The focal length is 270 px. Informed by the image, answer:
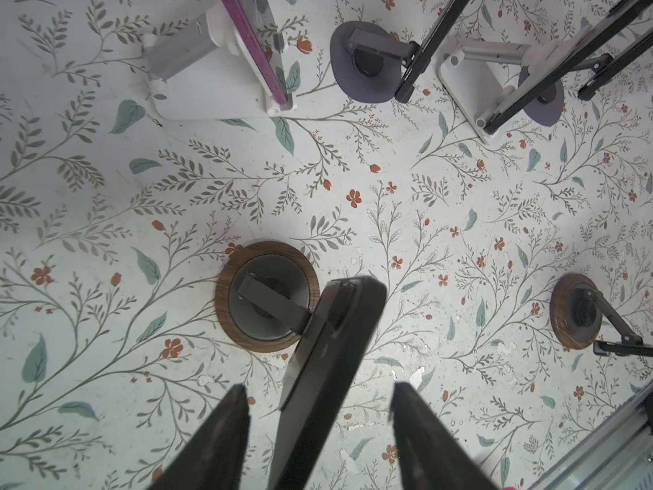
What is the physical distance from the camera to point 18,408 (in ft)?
0.650

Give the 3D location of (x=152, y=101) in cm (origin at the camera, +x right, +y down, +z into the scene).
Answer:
(-14.7, -11.5, 23.0)

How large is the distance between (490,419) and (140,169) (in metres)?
0.442

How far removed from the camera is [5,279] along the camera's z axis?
19.8 centimetres

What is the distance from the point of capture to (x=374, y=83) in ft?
0.957

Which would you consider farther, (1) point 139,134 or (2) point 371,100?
(2) point 371,100

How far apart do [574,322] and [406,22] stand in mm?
403

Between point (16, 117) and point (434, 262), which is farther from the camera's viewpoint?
point (434, 262)

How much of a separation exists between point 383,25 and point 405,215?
0.197 m

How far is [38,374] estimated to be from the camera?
20.2 centimetres

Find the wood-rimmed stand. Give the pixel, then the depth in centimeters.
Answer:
(222, 297), 23.6 centimeters

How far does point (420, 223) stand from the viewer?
30.6 centimetres

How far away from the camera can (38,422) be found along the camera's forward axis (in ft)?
0.661

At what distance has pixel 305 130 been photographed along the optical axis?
0.269m

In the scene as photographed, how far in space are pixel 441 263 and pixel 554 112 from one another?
270 mm

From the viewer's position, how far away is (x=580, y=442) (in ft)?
1.216

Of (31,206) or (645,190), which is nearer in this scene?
(31,206)

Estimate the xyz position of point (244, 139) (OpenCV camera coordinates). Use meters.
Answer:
(-0.076, -0.091, 0.251)
